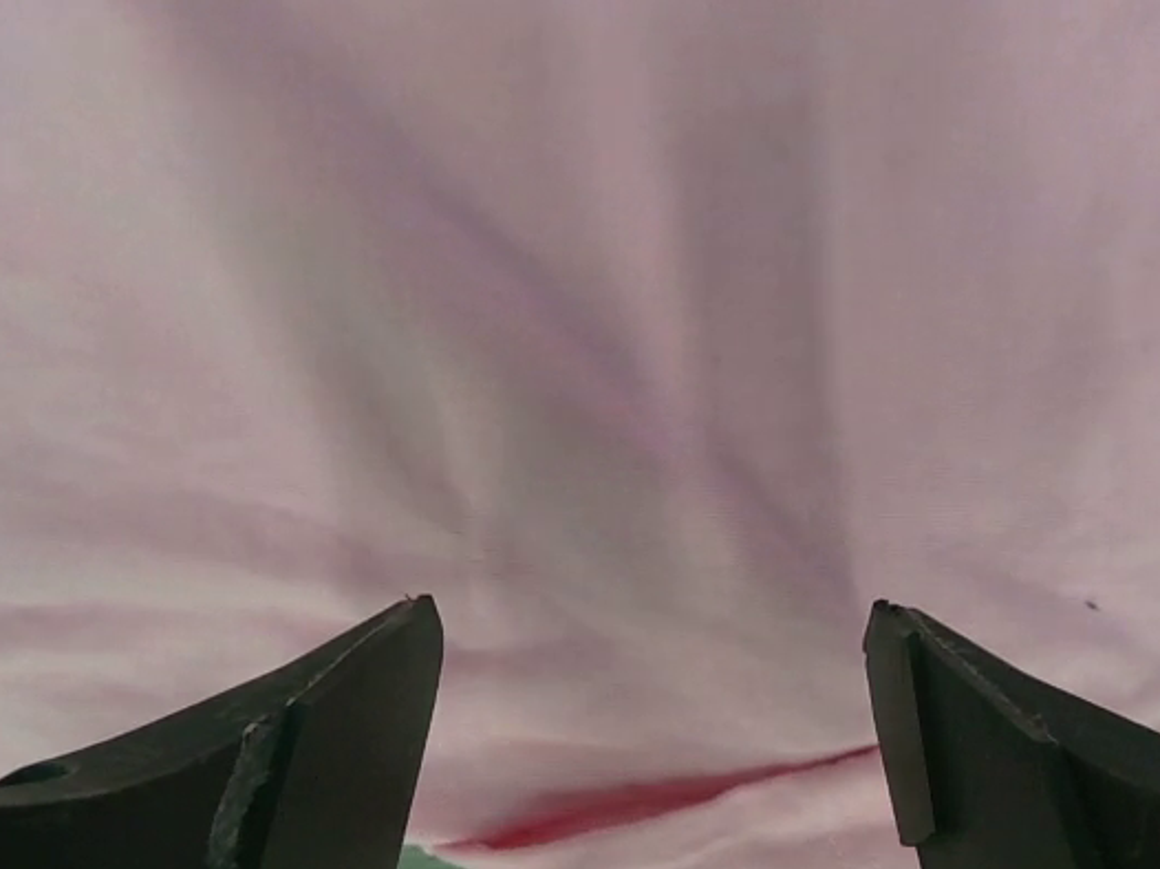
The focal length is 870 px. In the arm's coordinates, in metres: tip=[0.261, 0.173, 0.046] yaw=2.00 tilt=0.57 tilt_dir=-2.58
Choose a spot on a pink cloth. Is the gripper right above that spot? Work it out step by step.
Pink cloth: at (660, 331)
Where the gripper would land: (672, 564)
Offset right in the picture ≈ -0.002 m
Offset up in the picture ≈ 0.048 m
Picture right, in the arm's axes = (cos(yaw), sin(yaw)) = (cos(2.00), sin(2.00)) = (-0.416, 0.909)
Picture up, in the arm's axes = (-sin(yaw), cos(yaw)) = (-0.909, -0.416)
Move = offset right × picture right + offset up × picture up = -0.002 × (-0.416, 0.909) + 0.048 × (-0.909, -0.416) = (-0.043, -0.022) m
New position = tip + move = (0.261, 0.173) + (-0.043, -0.022) = (0.218, 0.151) m
Distance to move = √((-0.043)² + (-0.022)²) = 0.048 m
Lined up (within 0.02 m)? 0.048 ≥ 0.02, so no
